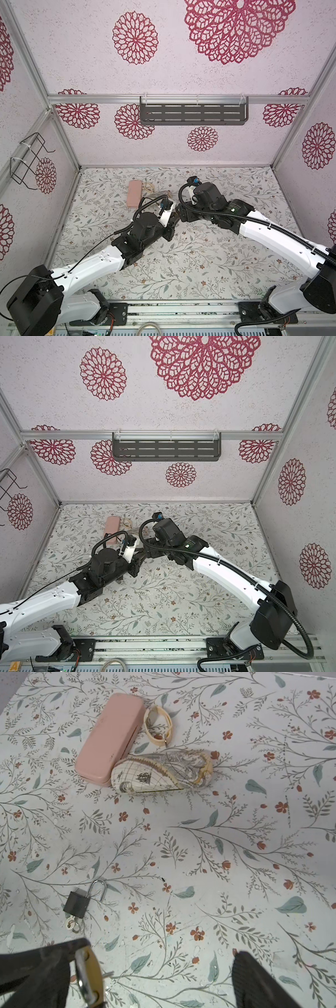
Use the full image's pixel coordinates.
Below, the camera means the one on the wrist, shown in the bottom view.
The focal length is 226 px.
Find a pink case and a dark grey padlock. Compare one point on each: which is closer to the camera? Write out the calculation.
Pink case: at (109, 743), depth ~ 38.3 cm
Dark grey padlock: at (77, 903), depth ~ 33.1 cm
Compare the depths: 33.1 < 38.3
Closer to the camera: dark grey padlock
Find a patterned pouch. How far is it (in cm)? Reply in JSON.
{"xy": [163, 771], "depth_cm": 33.4}
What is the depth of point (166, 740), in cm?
37.7
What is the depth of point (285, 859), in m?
0.30
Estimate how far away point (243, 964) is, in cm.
8.7
